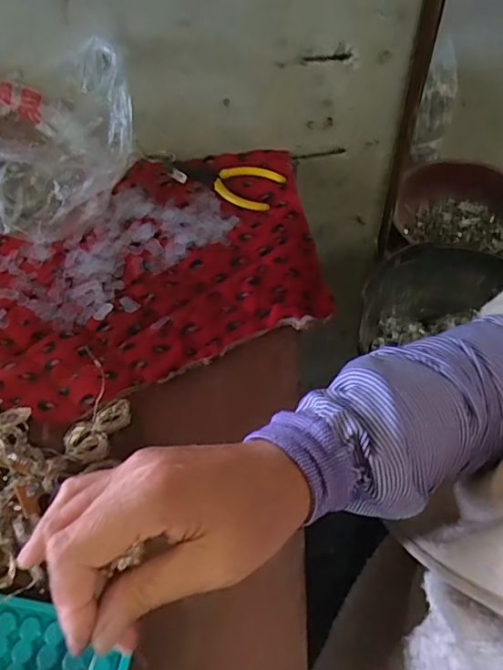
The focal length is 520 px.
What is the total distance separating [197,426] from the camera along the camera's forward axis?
372mm

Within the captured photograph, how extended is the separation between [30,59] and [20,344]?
0.249m

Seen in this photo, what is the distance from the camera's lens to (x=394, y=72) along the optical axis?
0.465 metres

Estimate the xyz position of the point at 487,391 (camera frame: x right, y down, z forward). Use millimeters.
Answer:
(142, 34, 309)

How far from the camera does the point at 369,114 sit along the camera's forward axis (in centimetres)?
49.7

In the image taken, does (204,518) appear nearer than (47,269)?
Yes

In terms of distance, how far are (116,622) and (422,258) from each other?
103.5 centimetres

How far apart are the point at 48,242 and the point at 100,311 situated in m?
0.100

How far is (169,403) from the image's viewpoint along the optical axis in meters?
0.385

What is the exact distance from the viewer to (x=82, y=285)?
1.459 feet

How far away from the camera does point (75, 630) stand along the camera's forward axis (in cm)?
21.4

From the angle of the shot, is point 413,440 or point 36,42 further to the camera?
point 36,42

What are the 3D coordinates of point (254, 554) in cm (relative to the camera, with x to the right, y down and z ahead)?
(0.1, 10.1, 23.7)

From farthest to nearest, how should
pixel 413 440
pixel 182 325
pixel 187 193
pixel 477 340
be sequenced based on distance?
pixel 187 193 → pixel 182 325 → pixel 477 340 → pixel 413 440

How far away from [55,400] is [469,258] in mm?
1002

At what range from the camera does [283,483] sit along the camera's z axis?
0.249 m

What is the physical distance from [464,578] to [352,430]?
101mm

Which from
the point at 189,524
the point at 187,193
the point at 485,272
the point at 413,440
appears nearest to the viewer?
the point at 189,524

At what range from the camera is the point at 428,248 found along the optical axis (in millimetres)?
1095

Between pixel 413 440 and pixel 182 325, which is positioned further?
pixel 182 325

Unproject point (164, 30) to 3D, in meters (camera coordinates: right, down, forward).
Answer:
(-0.073, -0.255, 0.431)

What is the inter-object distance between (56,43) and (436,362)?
40.3cm

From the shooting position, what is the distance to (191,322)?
416 mm
